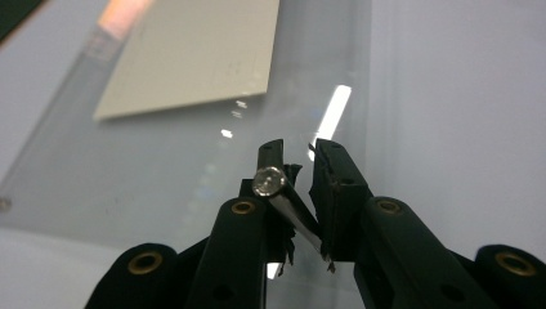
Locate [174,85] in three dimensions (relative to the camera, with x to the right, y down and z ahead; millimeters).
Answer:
(-75, -52, 211)

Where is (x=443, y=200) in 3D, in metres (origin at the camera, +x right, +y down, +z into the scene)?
(0.077, 0.020, 0.125)

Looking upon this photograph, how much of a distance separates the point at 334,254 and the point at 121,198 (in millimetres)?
147

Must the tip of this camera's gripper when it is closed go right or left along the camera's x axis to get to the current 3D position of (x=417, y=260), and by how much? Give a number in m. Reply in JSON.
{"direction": "right", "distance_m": 0.018}

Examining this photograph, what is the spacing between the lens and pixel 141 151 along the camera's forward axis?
190mm

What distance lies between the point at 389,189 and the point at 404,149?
0.023 m

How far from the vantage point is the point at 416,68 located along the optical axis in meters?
0.161

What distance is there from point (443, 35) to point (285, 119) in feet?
0.354

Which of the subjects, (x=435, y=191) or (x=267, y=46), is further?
(x=267, y=46)

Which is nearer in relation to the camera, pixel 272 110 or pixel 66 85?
pixel 272 110

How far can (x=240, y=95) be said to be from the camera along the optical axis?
18.6cm

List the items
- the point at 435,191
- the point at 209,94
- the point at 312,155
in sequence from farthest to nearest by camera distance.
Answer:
1. the point at 209,94
2. the point at 312,155
3. the point at 435,191

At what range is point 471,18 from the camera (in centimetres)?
16.7

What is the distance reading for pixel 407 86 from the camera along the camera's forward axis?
157 mm

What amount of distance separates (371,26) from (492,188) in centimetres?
12.3

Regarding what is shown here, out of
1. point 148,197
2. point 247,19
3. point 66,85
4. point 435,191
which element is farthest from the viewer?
point 66,85

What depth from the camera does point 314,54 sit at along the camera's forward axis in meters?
0.188

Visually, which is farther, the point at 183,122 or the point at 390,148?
the point at 183,122

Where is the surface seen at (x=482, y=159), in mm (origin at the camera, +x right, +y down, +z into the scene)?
(97, 2, 128)

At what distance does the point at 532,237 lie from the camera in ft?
0.360

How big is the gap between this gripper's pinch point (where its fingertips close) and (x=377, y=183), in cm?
5.0

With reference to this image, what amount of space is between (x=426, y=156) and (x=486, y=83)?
54 mm

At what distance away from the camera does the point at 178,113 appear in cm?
19.7

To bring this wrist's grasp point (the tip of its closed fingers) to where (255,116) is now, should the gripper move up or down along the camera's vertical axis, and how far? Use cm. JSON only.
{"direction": "up", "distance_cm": 2.6}

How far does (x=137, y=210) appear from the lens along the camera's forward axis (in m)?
0.168

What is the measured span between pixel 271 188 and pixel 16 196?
0.227m

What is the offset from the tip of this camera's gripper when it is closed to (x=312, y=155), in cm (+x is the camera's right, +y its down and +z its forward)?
(1.1, -0.2, 3.8)
